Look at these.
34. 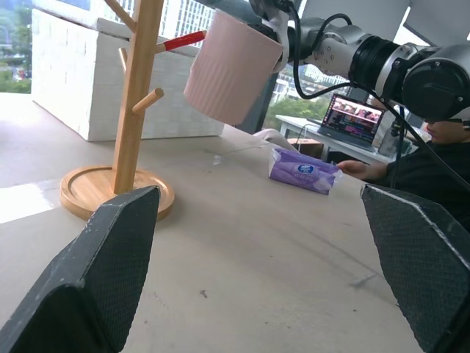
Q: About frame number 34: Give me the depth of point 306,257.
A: Around 34.0 cm.
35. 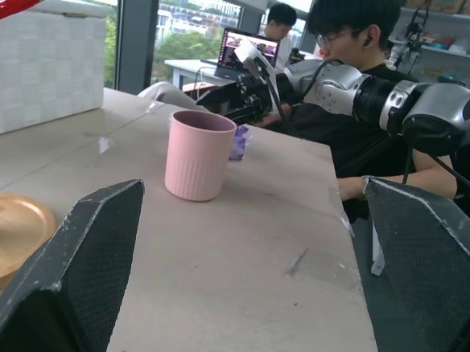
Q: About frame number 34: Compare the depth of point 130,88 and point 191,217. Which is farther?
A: Point 191,217.
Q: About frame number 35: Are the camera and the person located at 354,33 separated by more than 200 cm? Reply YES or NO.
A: NO
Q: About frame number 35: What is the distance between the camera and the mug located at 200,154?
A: Roughly 37.4 cm.
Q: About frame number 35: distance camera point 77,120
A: 56.2 cm.
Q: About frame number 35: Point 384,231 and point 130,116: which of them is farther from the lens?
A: Probably point 130,116.
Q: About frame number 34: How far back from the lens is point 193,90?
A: 34.9 cm.
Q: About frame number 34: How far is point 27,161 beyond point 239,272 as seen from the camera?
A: Point 27,161 sits 8.4 cm further back.
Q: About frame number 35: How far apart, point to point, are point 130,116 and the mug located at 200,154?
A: About 32.2 cm, straight-line.
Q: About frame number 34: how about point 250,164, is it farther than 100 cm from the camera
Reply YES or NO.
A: NO
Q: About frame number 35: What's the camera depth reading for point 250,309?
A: Around 26.8 cm.
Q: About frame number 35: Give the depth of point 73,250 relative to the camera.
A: About 6.0 cm.
